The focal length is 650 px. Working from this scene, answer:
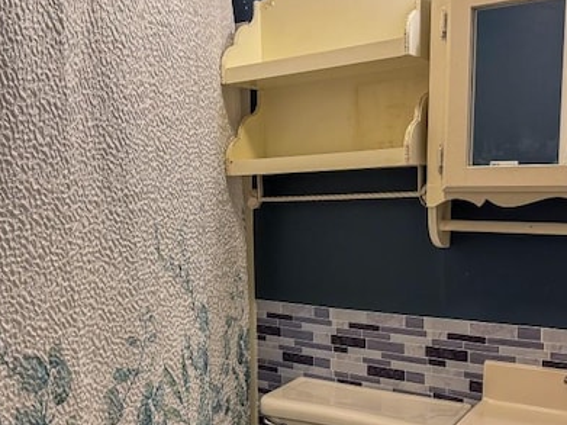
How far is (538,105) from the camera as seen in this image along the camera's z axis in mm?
1354

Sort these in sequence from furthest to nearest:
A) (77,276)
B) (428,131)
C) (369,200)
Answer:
1. (369,200)
2. (428,131)
3. (77,276)

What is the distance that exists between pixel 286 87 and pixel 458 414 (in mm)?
971

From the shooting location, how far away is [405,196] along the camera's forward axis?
1.62 metres

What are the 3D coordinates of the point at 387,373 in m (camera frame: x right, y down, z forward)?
(0.28, 0.43, 1.72)

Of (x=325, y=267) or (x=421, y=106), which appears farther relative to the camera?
(x=325, y=267)

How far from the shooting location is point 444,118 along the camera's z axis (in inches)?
56.3

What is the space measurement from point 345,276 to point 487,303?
389mm

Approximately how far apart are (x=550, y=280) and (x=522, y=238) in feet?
0.37

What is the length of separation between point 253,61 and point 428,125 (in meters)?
0.56

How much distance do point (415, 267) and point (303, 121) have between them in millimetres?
501

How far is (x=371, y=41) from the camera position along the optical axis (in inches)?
65.5

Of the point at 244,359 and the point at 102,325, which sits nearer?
the point at 102,325

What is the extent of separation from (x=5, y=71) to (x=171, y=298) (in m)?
0.63

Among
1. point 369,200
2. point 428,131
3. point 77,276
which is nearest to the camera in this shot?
point 77,276

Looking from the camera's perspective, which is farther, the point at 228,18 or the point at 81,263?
the point at 228,18

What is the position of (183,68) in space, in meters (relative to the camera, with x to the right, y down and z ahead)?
(-0.24, -0.34, 1.57)

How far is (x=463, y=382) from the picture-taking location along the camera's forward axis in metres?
1.60

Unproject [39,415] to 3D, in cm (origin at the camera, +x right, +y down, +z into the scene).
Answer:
(-45, 37, 115)

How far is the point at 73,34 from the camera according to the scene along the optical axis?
1.24m

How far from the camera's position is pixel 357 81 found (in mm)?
1709

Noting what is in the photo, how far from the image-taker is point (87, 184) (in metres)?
1.27

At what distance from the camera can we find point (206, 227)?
1662 millimetres
